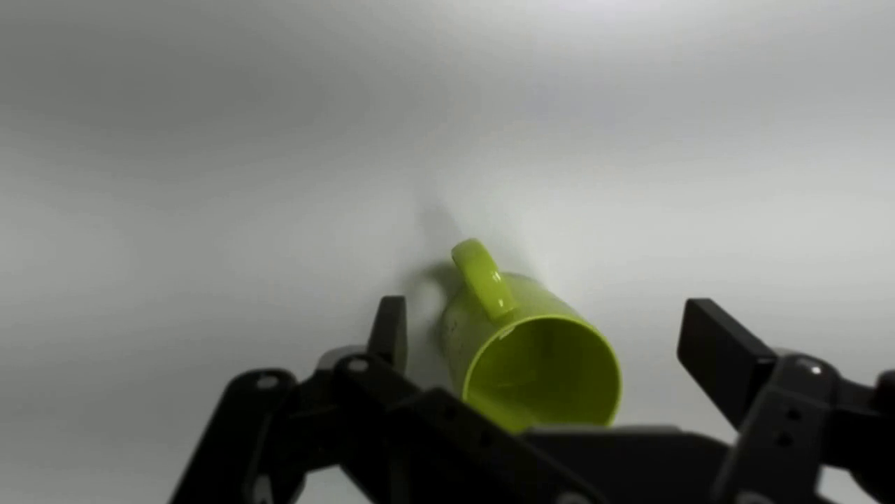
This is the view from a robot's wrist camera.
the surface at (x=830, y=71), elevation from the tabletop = 0 mm.
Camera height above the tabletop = 333 mm.
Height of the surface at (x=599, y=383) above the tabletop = 76 mm.
